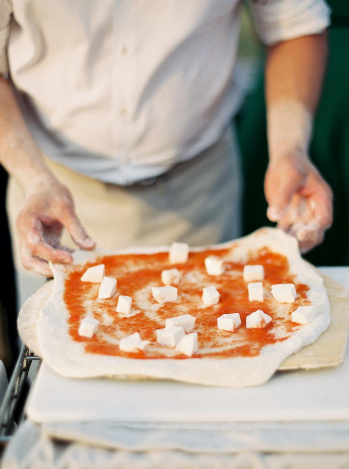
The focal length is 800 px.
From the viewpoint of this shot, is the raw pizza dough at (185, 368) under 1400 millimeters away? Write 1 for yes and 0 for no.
1
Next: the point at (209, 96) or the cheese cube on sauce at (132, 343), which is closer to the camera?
That's the cheese cube on sauce at (132, 343).
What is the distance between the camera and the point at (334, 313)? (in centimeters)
Maybe 102.3 centimeters.
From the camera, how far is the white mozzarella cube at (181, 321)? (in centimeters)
Looks like 96.6 centimeters.
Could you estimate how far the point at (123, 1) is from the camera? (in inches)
It's about 45.1 inches away.
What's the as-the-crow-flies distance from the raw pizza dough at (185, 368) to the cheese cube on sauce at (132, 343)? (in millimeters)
About 68 millimeters apart.
